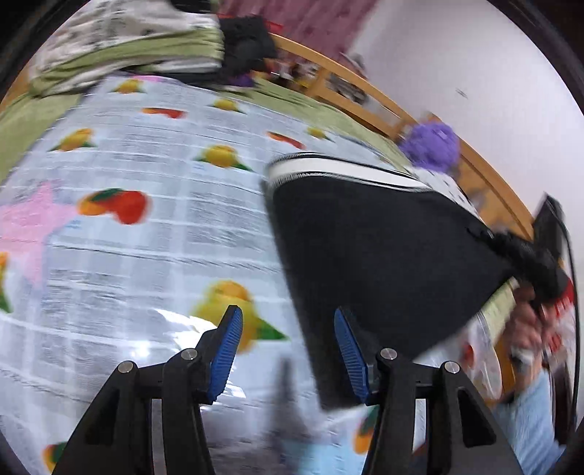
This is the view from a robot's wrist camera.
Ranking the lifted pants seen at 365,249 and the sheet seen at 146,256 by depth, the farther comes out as the lifted pants.
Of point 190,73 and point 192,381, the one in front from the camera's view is point 192,381.
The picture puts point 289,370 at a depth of 0.159 m.
